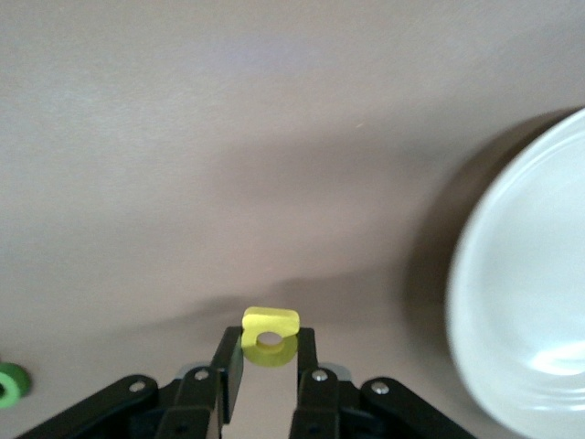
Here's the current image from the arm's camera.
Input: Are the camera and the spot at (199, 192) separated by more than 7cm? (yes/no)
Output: yes
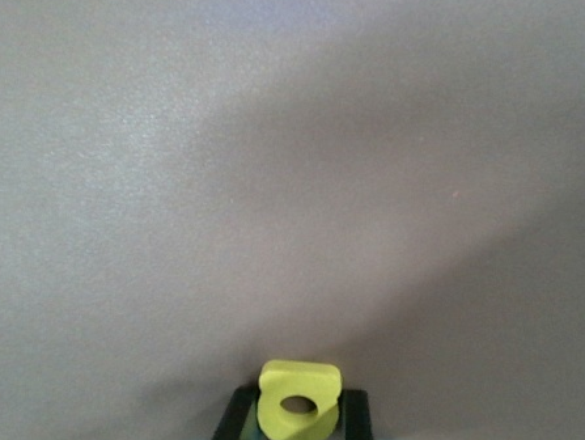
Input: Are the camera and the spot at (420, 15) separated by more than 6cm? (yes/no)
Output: yes
